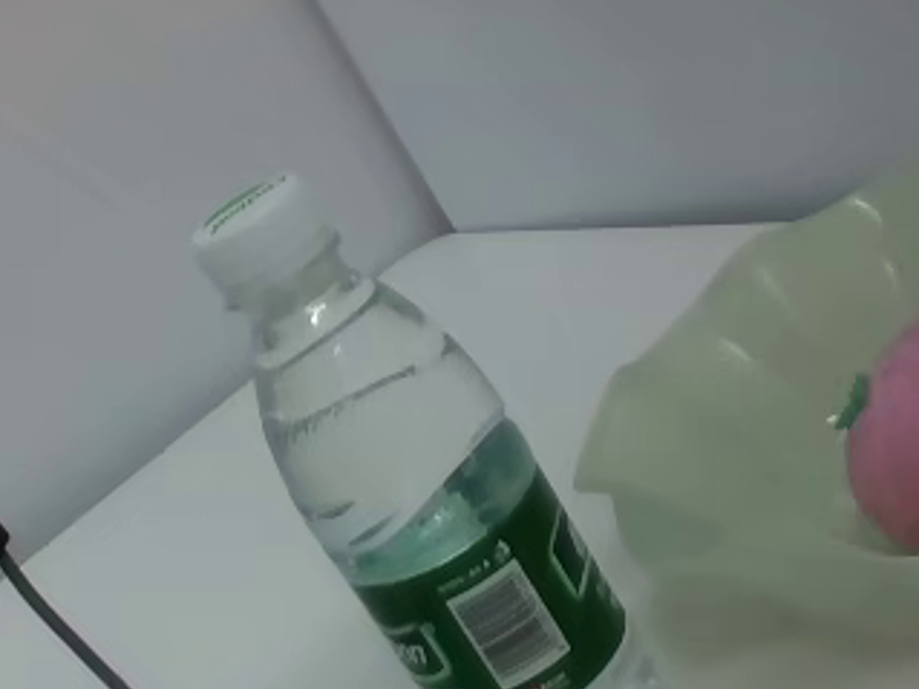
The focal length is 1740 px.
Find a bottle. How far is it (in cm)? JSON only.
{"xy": [416, 482], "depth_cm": 43.0}
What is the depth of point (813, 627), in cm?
47.5
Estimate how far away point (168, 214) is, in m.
0.899
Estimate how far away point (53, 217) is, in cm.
87.4
